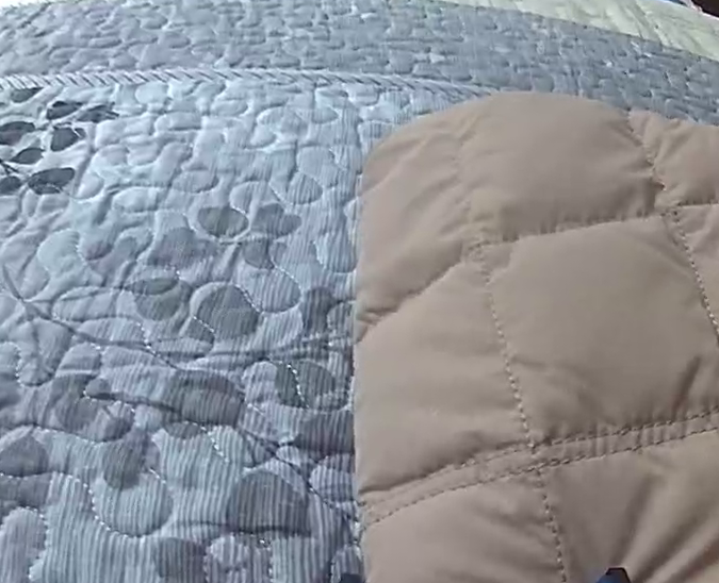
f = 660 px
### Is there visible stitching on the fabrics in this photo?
Yes, there is.

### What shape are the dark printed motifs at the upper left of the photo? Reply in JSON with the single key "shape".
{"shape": "leaf-shaped"}

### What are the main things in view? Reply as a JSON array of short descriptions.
["grey-blue patterned bedspread", "beige quilted padded item"]

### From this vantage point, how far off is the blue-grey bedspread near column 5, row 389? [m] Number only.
0.197

